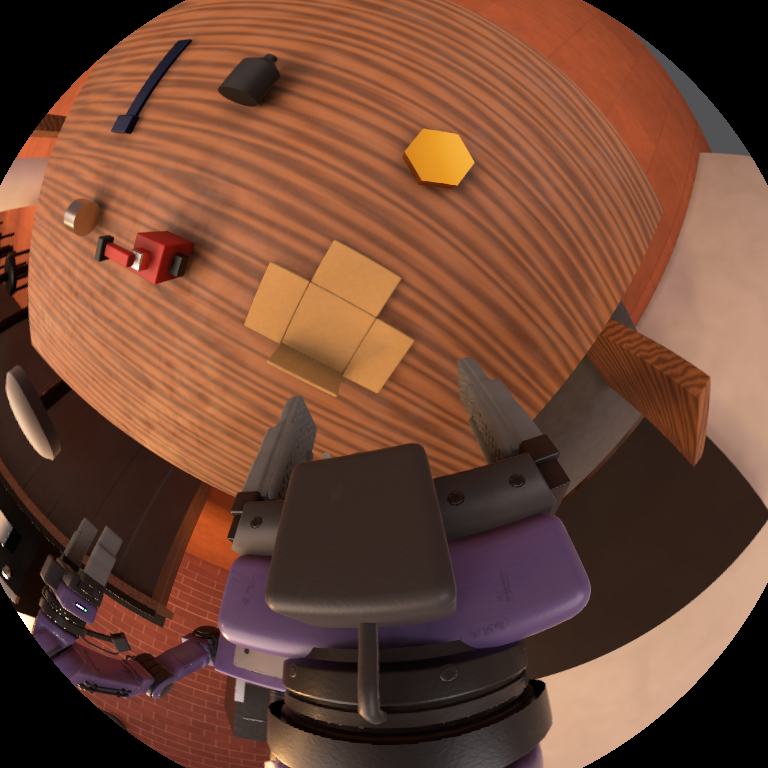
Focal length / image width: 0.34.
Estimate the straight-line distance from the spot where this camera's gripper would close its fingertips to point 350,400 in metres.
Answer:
0.172

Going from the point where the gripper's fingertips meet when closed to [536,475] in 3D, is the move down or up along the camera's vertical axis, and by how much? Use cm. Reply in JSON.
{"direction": "down", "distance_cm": 1.8}

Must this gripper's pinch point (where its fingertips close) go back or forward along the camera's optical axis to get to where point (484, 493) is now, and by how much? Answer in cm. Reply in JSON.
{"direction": "back", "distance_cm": 9.7}

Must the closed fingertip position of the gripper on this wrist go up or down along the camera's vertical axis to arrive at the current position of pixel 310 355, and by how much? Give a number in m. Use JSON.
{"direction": "up", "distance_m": 0.040}

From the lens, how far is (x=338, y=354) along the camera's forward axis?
28.7cm

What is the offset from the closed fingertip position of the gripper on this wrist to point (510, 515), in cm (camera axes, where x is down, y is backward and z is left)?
(2.5, 10.4, -3.2)

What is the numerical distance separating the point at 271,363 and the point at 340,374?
0.083 meters

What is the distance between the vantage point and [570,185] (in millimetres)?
195

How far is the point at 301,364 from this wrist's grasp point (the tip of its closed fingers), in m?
0.140

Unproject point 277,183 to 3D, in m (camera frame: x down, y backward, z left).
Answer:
(-0.205, -0.195, 0.109)

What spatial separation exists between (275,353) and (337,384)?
2.90 inches

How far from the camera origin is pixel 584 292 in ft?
0.868

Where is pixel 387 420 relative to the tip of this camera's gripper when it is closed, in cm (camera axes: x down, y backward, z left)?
(4.1, -18.5, -0.6)

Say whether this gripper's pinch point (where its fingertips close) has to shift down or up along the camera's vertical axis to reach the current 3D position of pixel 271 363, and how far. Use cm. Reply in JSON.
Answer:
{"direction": "up", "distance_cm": 2.8}

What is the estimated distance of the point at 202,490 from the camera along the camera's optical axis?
1353 millimetres

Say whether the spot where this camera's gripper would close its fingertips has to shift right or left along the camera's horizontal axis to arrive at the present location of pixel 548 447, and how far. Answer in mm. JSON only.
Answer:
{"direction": "right", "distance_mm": 58}

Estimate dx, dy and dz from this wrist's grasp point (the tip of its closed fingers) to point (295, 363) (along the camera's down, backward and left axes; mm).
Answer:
(-29, -102, 91)

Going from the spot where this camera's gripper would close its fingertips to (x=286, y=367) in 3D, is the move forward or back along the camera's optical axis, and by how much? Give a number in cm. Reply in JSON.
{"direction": "forward", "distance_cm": 8.7}

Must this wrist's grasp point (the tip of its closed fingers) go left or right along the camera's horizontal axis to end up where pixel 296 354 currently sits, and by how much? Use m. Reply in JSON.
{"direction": "left", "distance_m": 0.095}

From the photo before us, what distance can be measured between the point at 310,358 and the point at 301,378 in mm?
43
